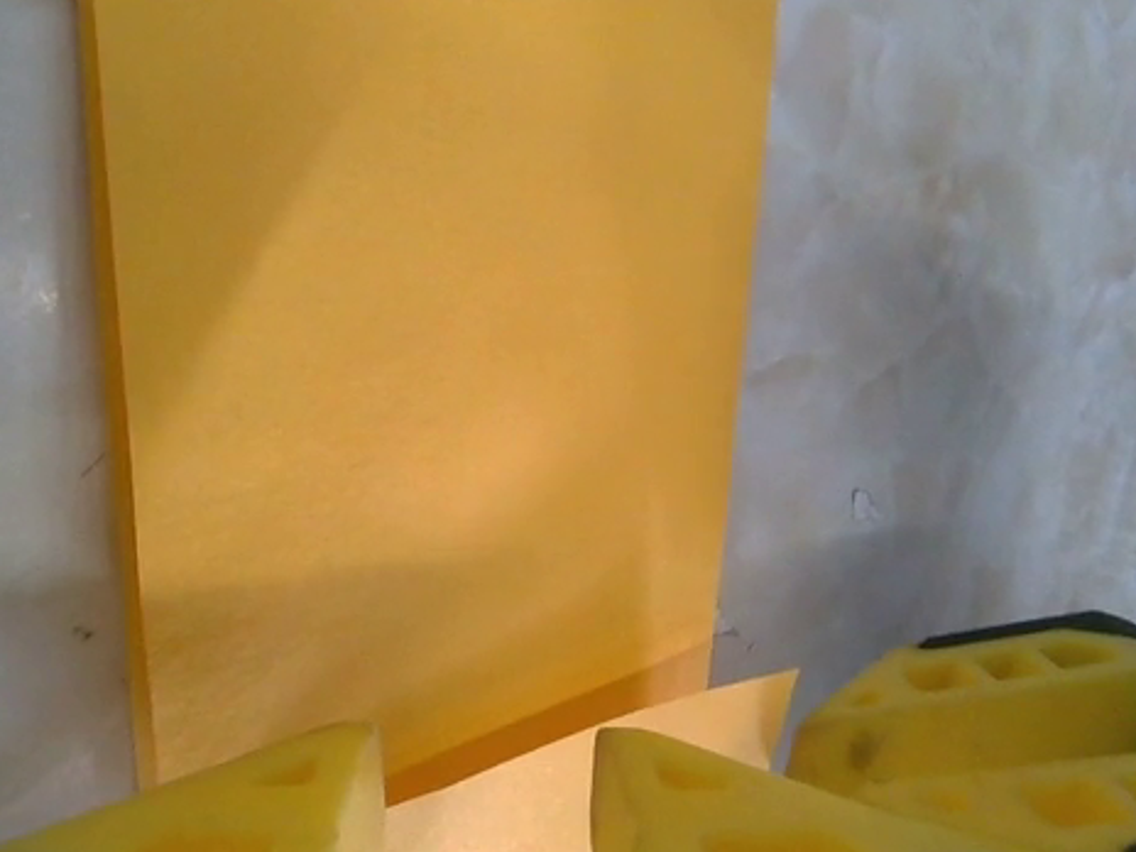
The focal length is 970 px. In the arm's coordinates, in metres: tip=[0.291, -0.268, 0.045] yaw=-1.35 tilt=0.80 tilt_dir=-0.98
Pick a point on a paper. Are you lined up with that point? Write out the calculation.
Paper: pixel (429, 133)
Where the gripper would land if it went straight down: (317, 674)
Offset right in the picture ≈ 0.017 m
Offset up in the picture ≈ 0.063 m
Picture right, in the arm's axes = (cos(yaw), sin(yaw)) = (cos(-1.35), sin(-1.35)) = (0.219, -0.976)
Picture up, in the arm's axes = (-sin(yaw), cos(yaw)) = (0.976, 0.219)
Move = offset right · picture right + offset up · picture up = 0.017 · (0.219, -0.976) + 0.063 · (0.976, 0.219) = (0.065, -0.003) m
New position = tip + move = (0.291, -0.268) + (0.065, -0.003) = (0.356, -0.271) m
Distance to move = √(0.065² + (-0.003)²) = 0.065 m
Lined up (within 0.02 m)? 0.065 ≥ 0.02, so no
